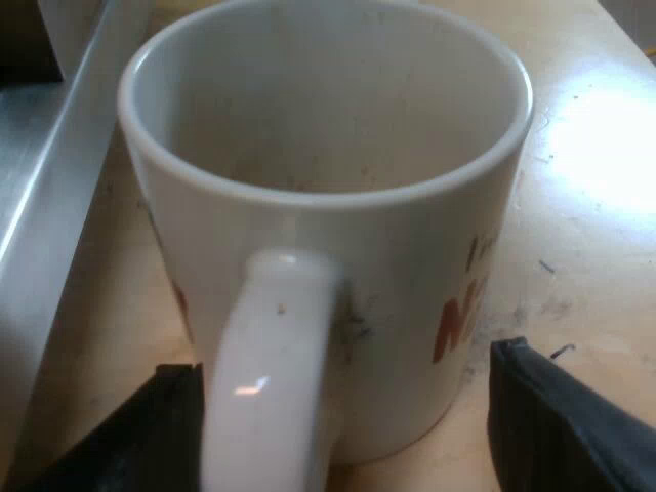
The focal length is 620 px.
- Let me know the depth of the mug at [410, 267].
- 11.5 centimeters
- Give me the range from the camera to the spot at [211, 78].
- 15.3 centimeters
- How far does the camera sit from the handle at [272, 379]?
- 9.3 centimeters
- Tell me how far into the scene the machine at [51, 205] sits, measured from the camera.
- 17.9 centimeters
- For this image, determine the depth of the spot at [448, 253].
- 11.8 centimeters
